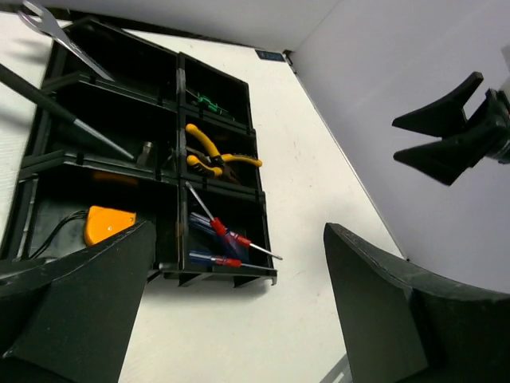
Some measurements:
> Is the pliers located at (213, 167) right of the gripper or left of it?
left
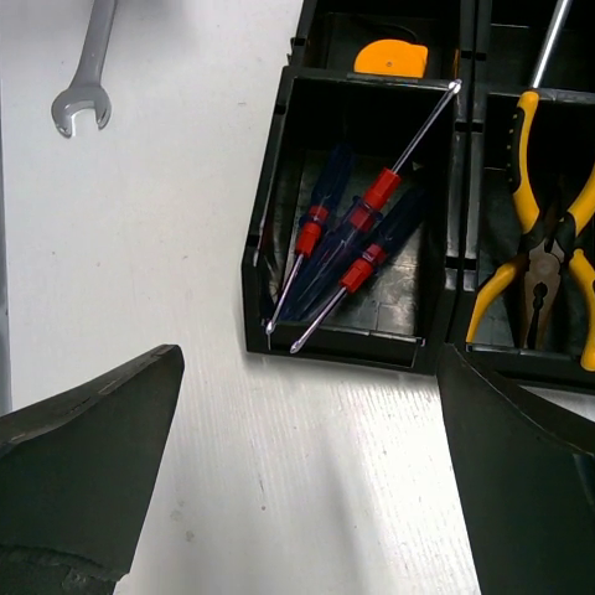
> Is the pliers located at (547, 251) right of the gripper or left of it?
right
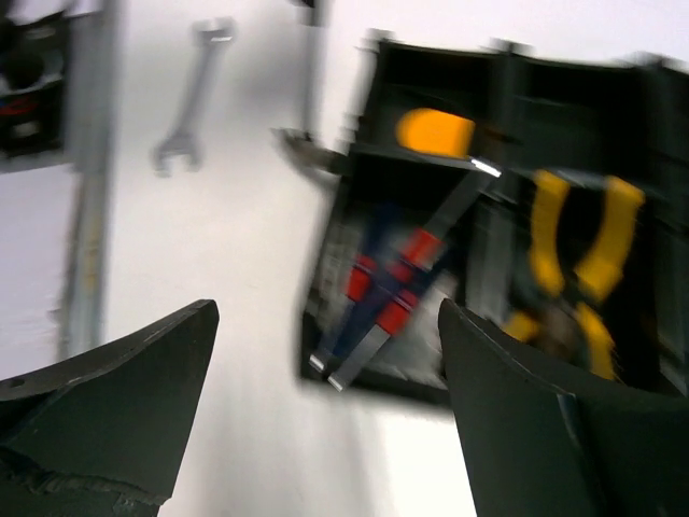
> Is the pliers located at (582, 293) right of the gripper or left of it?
right
